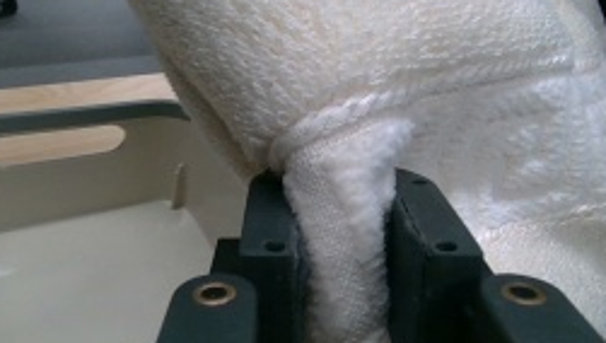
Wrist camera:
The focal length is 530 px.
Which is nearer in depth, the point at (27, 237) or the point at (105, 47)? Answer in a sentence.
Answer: Of the point at (27, 237) and the point at (105, 47), nearest the camera position is the point at (27, 237).
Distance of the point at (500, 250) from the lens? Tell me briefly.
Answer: The camera depth at the point at (500, 250) is 4.8 inches.
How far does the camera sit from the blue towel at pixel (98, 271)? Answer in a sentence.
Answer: I'd need a view that shows the blue towel, and this one doesn't.
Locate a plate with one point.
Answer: I can't find the plate in this picture.
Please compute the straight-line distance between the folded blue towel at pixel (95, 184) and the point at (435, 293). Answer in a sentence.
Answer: This image doesn't seem to have a folded blue towel in it.
